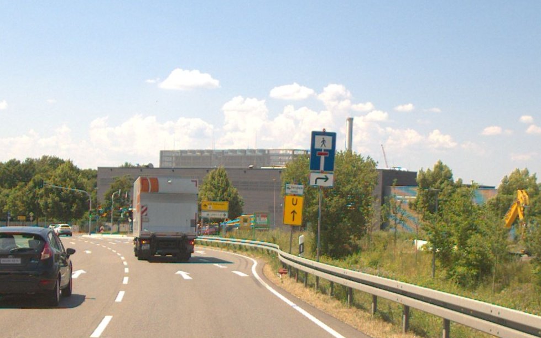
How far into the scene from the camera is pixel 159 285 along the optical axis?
23.3m

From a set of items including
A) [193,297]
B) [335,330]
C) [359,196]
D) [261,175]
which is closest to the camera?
[335,330]

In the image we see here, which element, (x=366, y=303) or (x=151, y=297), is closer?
(x=366, y=303)

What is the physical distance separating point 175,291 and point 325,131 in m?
5.07

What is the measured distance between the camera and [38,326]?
13357 mm

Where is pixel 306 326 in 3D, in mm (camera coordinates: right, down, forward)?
(558, 2355, 13907)

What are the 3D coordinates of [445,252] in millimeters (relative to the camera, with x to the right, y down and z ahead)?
(8482, 3876, 43682)

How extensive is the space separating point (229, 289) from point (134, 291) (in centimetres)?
248

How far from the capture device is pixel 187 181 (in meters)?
38.1

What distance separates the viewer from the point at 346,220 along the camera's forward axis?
2457 inches

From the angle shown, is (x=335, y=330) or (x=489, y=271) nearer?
(x=335, y=330)

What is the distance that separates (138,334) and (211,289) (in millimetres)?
9480

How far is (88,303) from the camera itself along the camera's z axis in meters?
17.6

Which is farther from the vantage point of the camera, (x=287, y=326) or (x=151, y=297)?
(x=151, y=297)

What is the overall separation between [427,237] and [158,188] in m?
14.0

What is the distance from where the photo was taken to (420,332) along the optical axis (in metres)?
13.2

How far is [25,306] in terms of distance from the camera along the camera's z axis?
16685 mm

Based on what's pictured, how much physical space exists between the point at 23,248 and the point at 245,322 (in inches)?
180

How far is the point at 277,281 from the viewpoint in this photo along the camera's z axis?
997 inches

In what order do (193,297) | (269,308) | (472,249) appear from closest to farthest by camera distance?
(269,308) → (193,297) → (472,249)

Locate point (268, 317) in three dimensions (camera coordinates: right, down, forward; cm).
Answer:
(-4, 242, 1513)

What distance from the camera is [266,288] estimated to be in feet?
73.6

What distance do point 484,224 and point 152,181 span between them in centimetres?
1459
